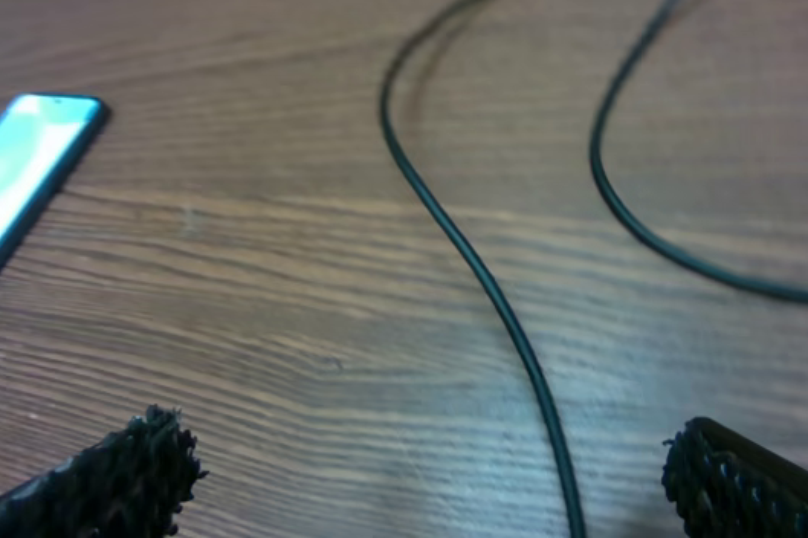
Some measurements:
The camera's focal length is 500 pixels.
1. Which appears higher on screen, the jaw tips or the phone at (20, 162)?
The phone at (20, 162) is higher in the photo.
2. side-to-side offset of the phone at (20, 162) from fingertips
24.2cm to the left to line up with the phone at (20, 162).
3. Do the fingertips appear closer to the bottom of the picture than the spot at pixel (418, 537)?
No.
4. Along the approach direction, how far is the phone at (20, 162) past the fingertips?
20.5cm in the pointing direction.
